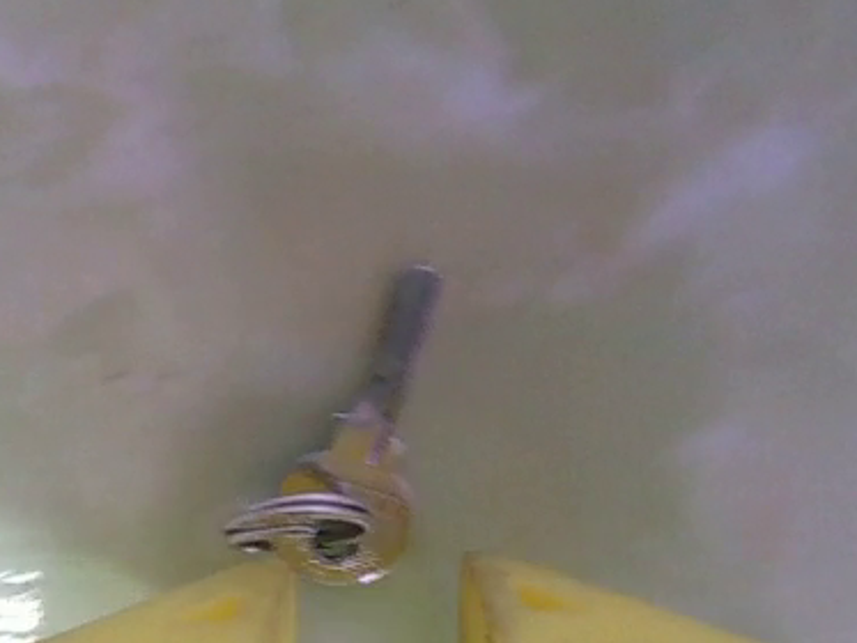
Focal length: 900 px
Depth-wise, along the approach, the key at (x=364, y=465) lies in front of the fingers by 0.008m.
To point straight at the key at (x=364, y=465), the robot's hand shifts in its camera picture up.
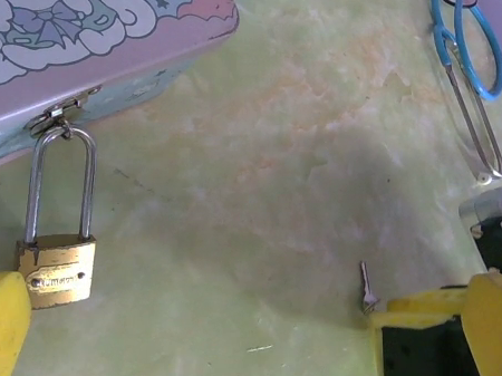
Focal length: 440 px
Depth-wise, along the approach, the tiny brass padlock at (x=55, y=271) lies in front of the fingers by 0.052m.
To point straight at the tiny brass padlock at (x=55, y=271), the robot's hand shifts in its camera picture down.
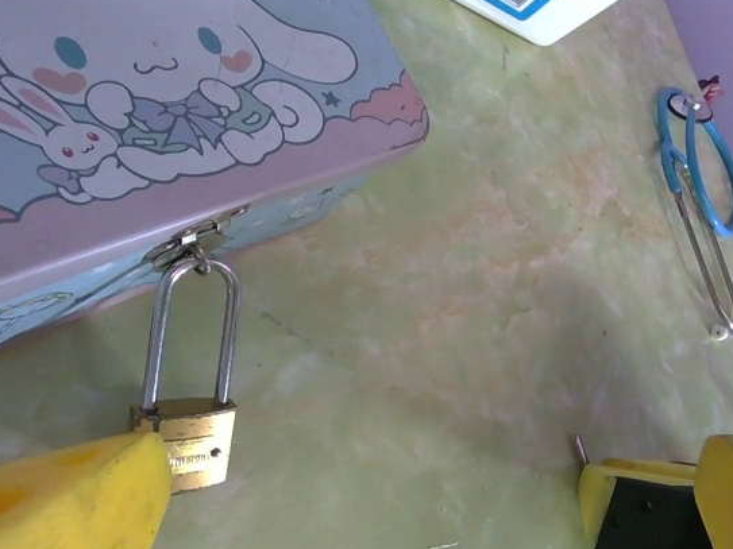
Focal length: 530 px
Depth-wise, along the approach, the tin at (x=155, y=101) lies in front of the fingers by 0.061m.
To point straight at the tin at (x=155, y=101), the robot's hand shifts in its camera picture up.
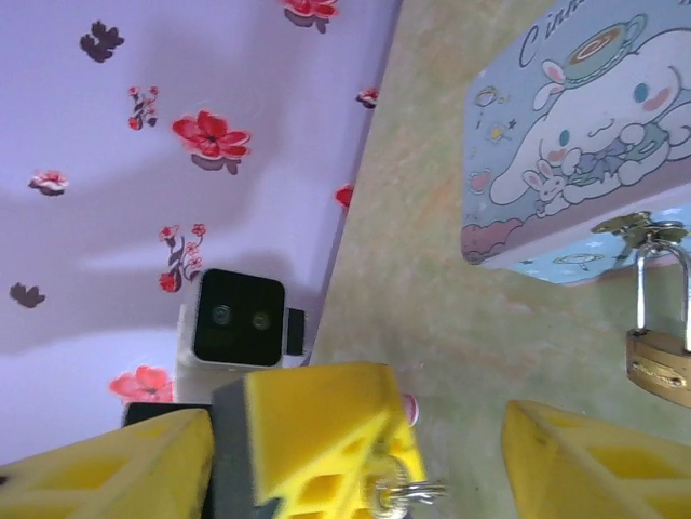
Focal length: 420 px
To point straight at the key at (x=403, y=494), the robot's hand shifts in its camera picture down.
